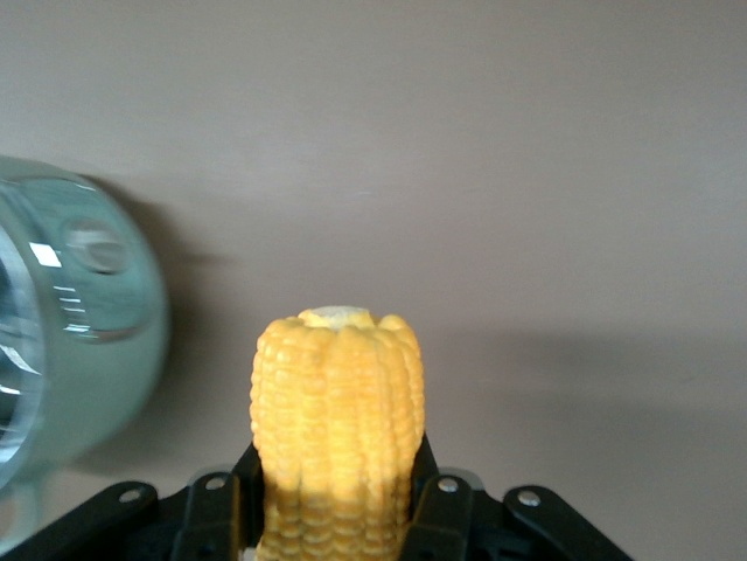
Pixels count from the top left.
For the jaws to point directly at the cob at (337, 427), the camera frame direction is up.
